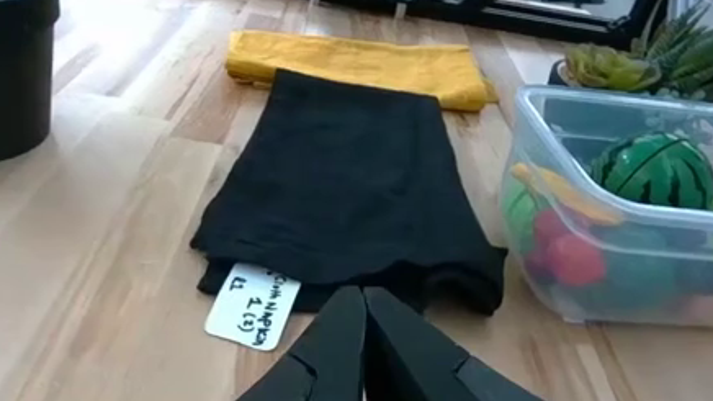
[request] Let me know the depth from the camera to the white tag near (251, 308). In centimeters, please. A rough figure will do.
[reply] about 25 cm
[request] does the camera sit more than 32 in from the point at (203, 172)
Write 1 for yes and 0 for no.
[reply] 0
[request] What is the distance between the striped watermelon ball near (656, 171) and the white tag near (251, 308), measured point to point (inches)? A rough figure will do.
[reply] about 9 in
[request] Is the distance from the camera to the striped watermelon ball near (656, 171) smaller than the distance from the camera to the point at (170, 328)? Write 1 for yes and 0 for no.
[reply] 0
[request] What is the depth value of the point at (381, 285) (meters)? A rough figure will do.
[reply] about 0.27 m
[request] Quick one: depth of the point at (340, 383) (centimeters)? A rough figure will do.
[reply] about 7 cm
